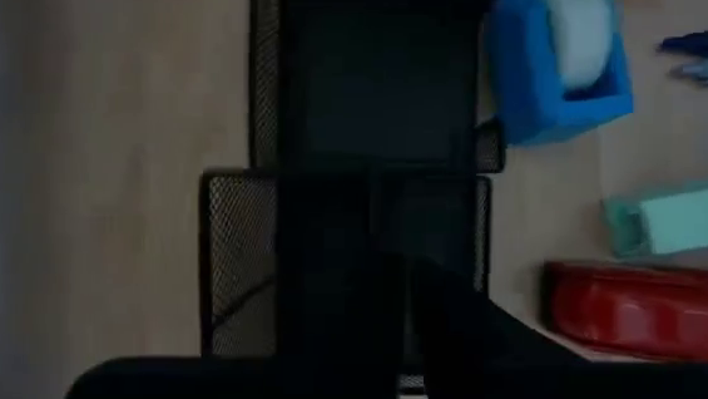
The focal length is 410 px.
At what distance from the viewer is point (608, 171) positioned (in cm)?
23.0

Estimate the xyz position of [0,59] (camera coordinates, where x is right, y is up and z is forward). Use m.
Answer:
(-0.207, 0.082, 0.242)

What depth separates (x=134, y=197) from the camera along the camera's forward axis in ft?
0.772

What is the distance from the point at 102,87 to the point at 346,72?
0.587 feet

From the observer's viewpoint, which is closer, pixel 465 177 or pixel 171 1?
pixel 465 177

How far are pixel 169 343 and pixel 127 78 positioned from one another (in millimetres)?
155

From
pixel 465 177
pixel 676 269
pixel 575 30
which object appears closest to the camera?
pixel 465 177

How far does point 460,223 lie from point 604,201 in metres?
0.146

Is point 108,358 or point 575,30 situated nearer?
point 575,30

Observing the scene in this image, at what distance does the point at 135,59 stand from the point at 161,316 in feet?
0.491

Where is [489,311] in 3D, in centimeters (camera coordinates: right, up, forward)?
(2.4, -2.0, 7.1)

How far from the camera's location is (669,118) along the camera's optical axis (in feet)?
0.757

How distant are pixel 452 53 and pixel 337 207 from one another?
2.52 inches

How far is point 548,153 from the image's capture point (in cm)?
23.1

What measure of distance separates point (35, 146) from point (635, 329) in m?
0.334

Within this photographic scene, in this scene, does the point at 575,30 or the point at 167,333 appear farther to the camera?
the point at 167,333

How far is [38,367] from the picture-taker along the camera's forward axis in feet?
0.765

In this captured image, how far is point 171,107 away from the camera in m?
0.238

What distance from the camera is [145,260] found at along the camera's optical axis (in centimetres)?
23.3

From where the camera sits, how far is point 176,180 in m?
0.235

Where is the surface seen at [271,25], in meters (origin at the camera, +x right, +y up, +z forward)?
(-0.028, 0.059, 0.138)

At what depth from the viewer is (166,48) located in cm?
24.0

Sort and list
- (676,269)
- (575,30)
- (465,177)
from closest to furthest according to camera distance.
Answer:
(465,177) → (575,30) → (676,269)
